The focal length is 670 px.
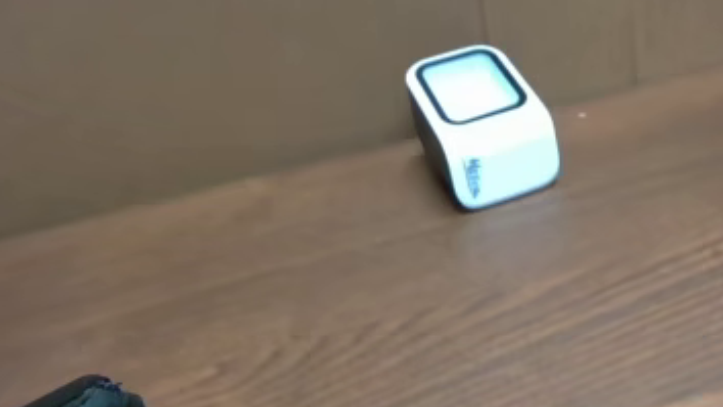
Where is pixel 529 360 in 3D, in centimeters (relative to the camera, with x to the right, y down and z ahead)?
(9.5, 8.8, 36.6)

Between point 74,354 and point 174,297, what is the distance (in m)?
0.07

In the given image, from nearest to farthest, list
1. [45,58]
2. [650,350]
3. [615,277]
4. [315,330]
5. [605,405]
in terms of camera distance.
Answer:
[605,405], [650,350], [615,277], [315,330], [45,58]

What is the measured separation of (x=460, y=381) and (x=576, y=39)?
386 mm

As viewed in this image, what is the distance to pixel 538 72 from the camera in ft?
2.05

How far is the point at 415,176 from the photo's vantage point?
1.897 feet

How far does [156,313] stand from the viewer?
19.47 inches

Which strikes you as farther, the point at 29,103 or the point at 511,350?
the point at 29,103

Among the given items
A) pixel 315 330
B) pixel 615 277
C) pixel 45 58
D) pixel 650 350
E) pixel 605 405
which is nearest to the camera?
pixel 605 405

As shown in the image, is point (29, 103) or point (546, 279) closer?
point (546, 279)

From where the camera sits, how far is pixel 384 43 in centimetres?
60.5

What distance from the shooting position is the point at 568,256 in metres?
0.43

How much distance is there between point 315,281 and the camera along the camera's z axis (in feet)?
1.58

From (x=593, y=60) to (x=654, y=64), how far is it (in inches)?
2.65

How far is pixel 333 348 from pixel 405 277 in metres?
0.08

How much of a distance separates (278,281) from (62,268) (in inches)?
8.17

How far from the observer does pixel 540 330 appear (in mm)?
384

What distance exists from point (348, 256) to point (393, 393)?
14.4 cm

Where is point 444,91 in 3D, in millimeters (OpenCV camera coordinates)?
(67, -89, 521)

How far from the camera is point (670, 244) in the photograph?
41.9 cm

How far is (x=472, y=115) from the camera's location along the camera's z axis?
0.50 metres

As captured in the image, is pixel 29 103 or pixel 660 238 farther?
pixel 29 103

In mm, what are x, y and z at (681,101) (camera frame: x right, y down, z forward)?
(300, -96, 587)
